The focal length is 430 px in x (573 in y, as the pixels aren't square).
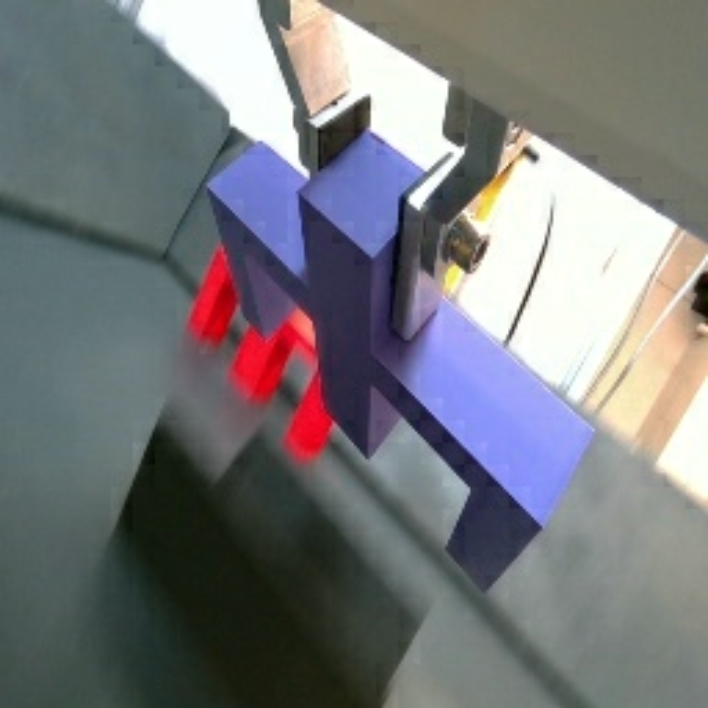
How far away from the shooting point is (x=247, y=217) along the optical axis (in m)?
0.170

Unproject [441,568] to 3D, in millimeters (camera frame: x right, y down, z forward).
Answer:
(78, 130, 354)

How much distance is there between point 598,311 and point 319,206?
0.460m

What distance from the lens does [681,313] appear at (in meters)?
5.252

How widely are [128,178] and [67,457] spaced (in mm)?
325

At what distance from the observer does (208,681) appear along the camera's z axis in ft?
0.533

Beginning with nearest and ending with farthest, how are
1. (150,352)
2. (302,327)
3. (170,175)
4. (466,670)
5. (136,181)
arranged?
(466,670) < (150,352) < (302,327) < (136,181) < (170,175)

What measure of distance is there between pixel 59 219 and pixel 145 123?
0.141 metres

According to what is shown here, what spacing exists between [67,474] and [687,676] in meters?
0.429

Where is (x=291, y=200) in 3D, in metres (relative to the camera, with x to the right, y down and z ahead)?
(-0.022, -0.047, 0.174)

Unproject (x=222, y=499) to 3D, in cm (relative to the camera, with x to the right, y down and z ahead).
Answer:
(-4.7, 4.1, 16.6)

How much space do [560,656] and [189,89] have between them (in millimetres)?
596

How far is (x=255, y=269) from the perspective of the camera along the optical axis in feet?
0.636

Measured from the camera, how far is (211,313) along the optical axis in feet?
1.322

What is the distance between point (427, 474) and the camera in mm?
392

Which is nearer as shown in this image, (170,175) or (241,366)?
(241,366)

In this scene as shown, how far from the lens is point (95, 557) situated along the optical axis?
0.563 ft

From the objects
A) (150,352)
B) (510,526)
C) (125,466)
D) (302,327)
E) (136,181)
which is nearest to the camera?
(510,526)

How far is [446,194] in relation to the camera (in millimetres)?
107

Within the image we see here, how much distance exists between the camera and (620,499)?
38.9 centimetres

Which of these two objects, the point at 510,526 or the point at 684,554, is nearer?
the point at 510,526

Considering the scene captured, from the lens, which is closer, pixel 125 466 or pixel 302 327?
pixel 125 466

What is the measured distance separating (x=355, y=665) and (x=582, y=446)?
0.089 m
